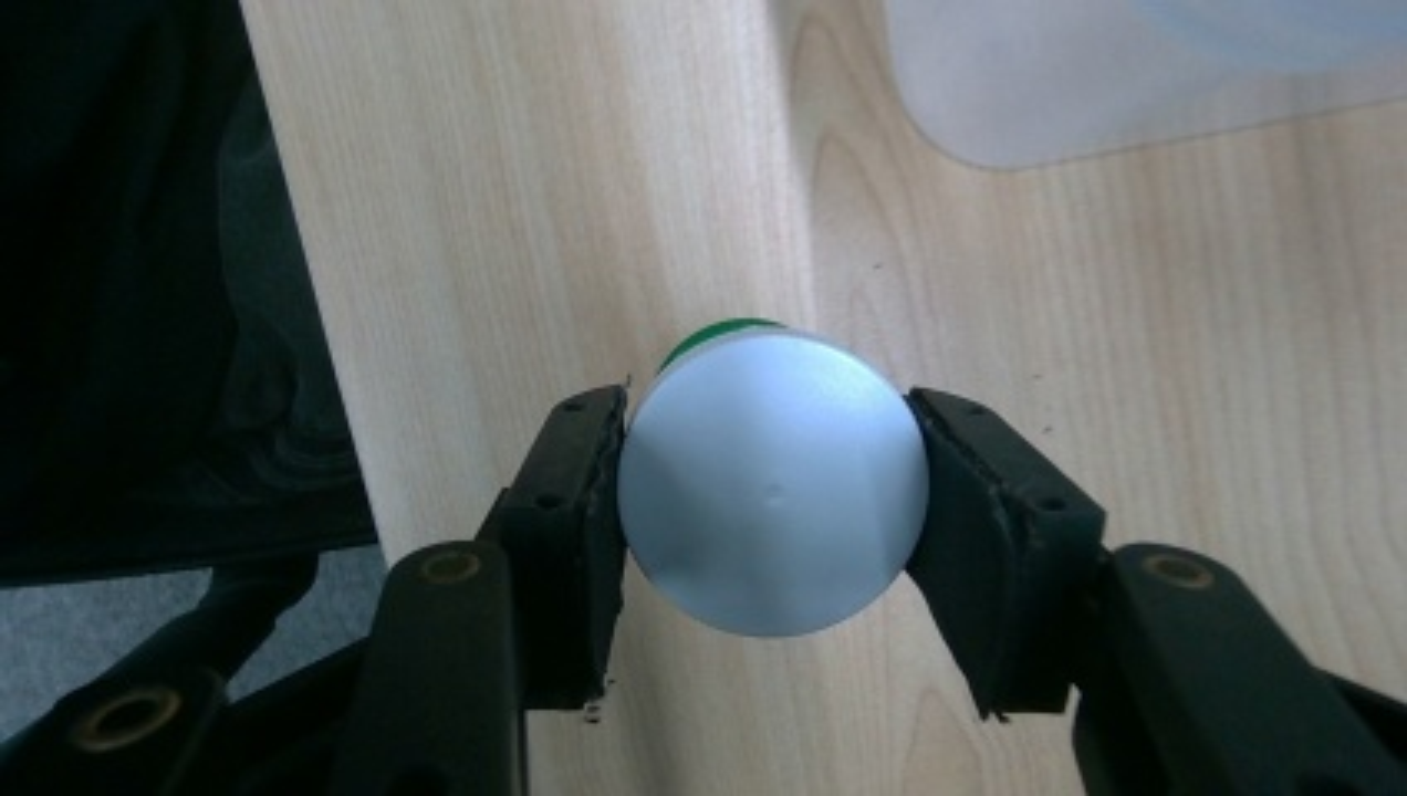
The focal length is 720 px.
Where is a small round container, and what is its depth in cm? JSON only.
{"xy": [774, 462], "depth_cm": 9.0}
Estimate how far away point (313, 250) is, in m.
0.178
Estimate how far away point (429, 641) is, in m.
0.061
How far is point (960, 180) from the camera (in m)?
0.177
